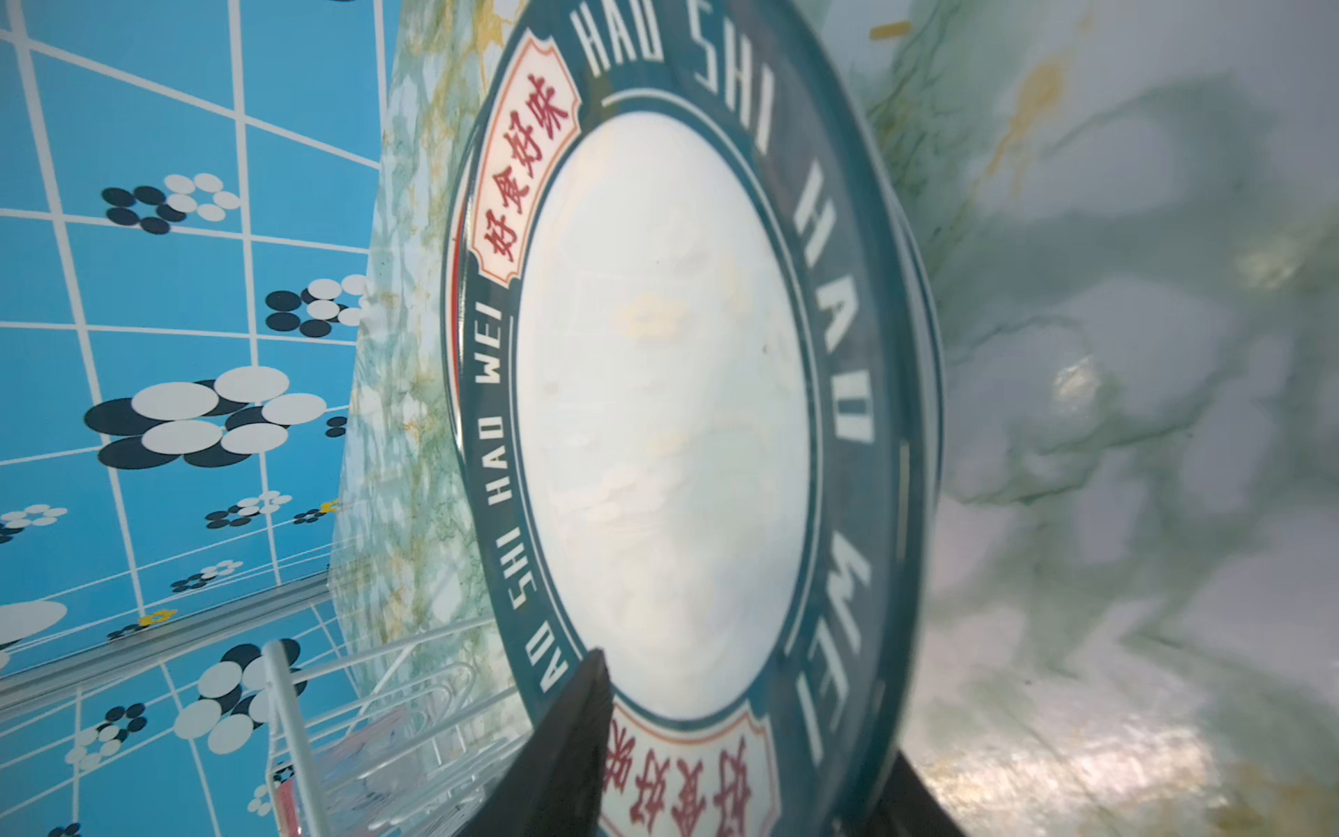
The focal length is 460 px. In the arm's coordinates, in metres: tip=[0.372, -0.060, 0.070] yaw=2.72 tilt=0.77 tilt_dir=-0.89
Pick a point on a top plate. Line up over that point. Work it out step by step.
Top plate: at (667, 406)
Going straight down, the gripper lands at: (773, 613)
Gap right in the image ≈ -0.042 m
Gap up in the image ≈ 0.043 m
Image right, in the arm's axes = (cos(yaw), sin(yaw)) = (cos(2.72), sin(2.72)) = (-0.912, 0.409)
Image up, in the arm's axes = (-sin(yaw), cos(yaw)) = (-0.409, -0.912)
Move = gap right · image right + gap up · image up = -0.042 · (-0.912, 0.409) + 0.043 · (-0.409, -0.912) = (0.021, -0.056) m
New position = tip + move = (0.372, -0.060) + (0.021, -0.056) = (0.393, -0.116) m
Distance to move = √(0.021² + (-0.056)²) = 0.060 m
Lined up already (within 0.02 m)? 0.060 ≥ 0.02, so no
